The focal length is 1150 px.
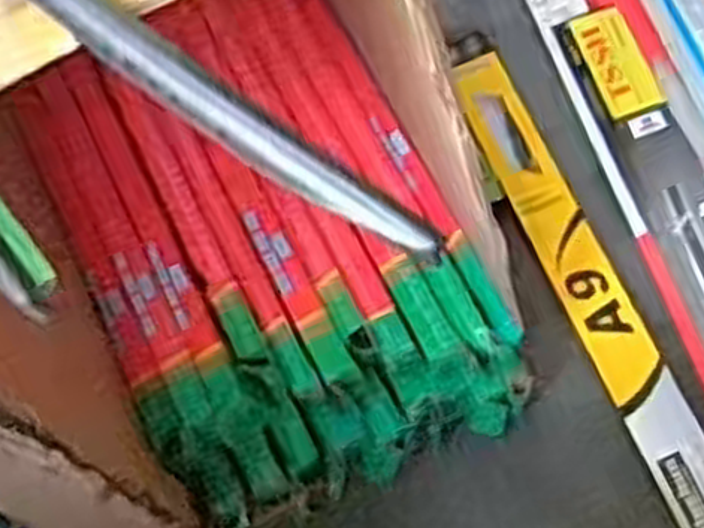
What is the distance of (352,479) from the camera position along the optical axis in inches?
35.88

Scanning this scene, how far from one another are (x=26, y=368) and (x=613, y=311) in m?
0.45

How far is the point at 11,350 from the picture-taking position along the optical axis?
92.4cm

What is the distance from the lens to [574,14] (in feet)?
3.44

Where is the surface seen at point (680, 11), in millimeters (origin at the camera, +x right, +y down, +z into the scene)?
(294, -227, 1002)

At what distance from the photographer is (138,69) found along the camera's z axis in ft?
1.49

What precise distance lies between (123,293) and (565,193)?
0.36 metres

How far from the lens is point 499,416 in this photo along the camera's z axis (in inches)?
35.07

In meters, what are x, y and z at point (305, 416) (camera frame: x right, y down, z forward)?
(-0.032, 0.117, 0.904)

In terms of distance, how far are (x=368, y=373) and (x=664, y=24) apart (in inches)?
16.52

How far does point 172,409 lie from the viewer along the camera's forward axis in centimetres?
88.1

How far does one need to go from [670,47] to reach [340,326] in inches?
15.68

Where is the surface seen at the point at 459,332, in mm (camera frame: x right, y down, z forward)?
(80, 50, 840)

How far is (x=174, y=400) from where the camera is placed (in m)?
0.88

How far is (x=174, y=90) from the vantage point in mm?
446

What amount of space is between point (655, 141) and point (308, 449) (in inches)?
14.90

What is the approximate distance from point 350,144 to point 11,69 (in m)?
0.47

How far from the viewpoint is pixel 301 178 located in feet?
1.38
